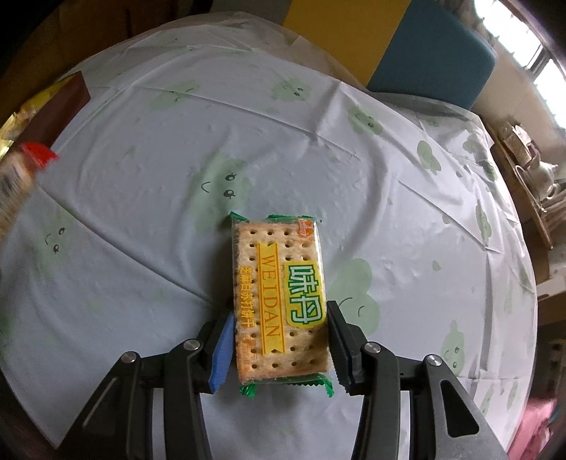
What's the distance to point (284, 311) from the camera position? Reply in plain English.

Somewhere near 10.5 cm.

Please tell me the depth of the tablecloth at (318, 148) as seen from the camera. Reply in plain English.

Looks like 17.7 cm.

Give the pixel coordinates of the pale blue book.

I can't tell, because I don't see any pale blue book.

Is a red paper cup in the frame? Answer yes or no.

No.

